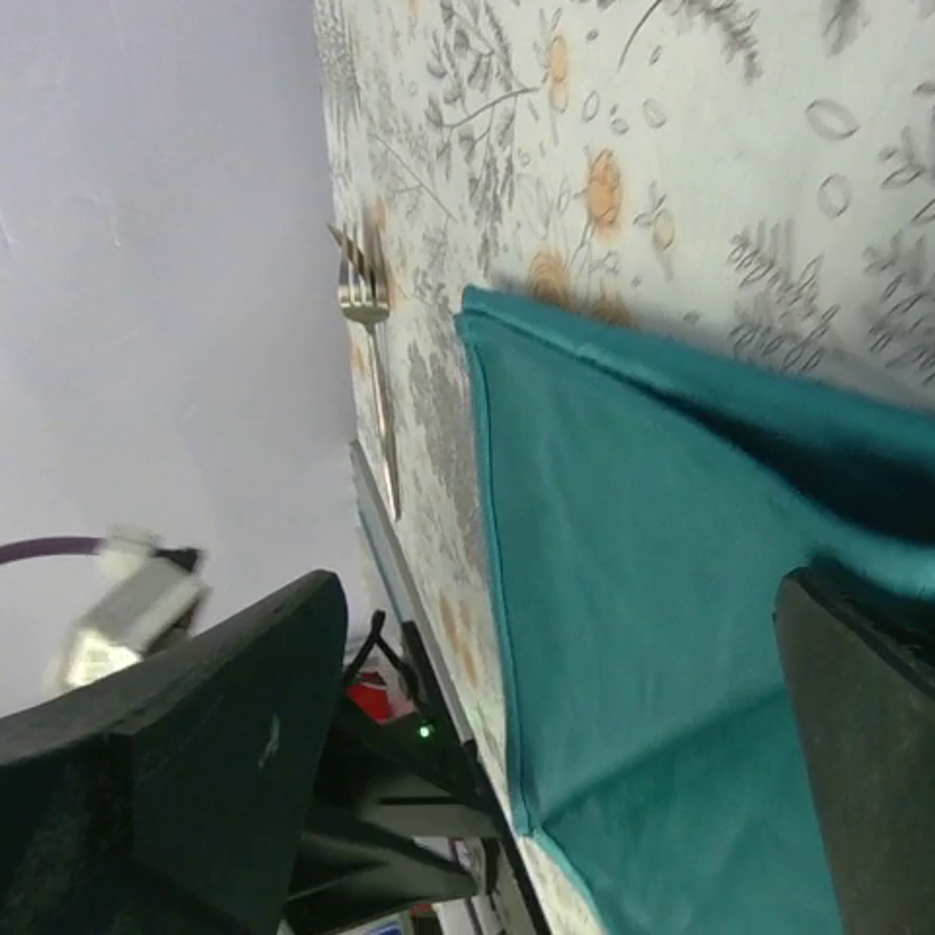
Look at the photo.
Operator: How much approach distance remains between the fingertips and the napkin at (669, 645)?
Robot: 0.023 m
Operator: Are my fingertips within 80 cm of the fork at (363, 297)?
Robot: yes
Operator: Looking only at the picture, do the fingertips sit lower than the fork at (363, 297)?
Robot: yes
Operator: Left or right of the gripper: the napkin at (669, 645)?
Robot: right
